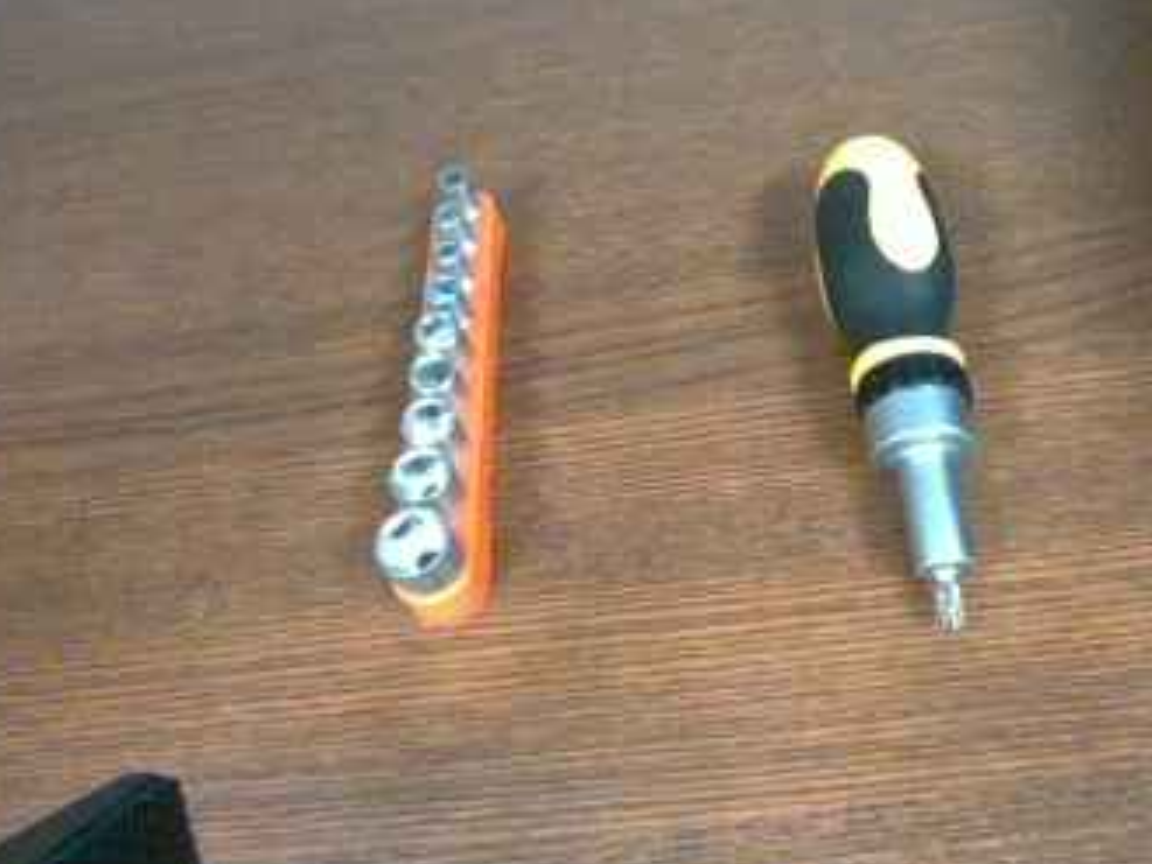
For a two-finger grasp, how wide is the yellow-and-black screwdriver at (880, 232)?
Options: 1.2 cm | 2.3 cm
2.3 cm
